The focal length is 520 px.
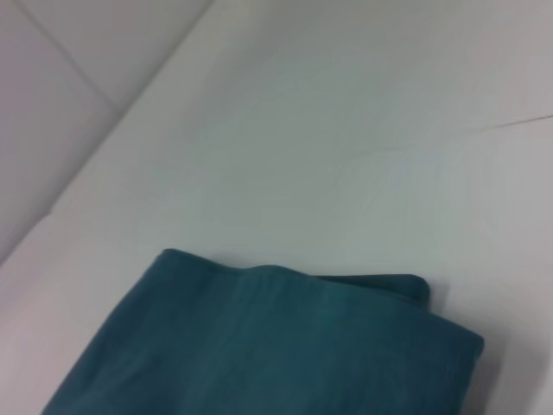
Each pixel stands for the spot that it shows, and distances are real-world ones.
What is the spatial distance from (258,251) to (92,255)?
269 mm

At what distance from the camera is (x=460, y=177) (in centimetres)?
34.6

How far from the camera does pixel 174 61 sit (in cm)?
97.1

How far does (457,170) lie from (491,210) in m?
0.05

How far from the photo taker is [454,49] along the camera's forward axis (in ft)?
1.49

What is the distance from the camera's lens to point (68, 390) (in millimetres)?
357

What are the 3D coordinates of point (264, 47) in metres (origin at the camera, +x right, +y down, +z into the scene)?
(-0.024, -0.227, 0.737)

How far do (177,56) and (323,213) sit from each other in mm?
685

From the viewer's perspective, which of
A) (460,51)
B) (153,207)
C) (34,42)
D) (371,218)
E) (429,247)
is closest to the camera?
(429,247)

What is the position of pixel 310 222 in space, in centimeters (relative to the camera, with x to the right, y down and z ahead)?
(2.2, 1.0, 40.5)

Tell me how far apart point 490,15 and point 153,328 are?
0.38 metres

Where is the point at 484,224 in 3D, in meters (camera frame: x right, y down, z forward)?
(0.119, 0.009, 0.309)

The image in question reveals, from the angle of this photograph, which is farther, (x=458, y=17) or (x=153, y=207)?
(x=153, y=207)

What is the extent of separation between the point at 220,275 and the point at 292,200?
10.0 cm

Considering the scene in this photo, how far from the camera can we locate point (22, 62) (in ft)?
2.69

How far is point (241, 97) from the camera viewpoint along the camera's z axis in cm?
66.6

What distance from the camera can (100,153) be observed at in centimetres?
85.8

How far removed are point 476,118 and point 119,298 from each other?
1.147 ft

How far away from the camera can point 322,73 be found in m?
0.57

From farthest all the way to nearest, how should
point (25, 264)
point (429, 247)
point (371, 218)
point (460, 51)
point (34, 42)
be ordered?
point (34, 42) > point (25, 264) > point (460, 51) > point (371, 218) > point (429, 247)

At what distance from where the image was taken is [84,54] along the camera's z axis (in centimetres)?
89.8

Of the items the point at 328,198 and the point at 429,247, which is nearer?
the point at 429,247
